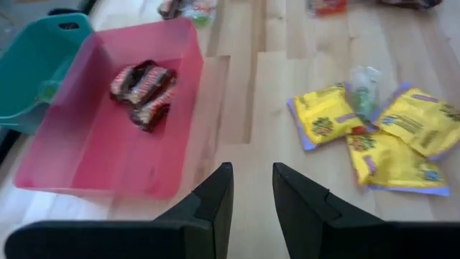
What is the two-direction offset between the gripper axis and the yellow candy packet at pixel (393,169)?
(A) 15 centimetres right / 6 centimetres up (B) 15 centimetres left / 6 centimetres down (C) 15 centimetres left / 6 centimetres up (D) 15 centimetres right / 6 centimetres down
D
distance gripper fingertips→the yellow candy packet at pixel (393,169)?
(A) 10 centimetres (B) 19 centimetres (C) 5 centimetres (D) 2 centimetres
B
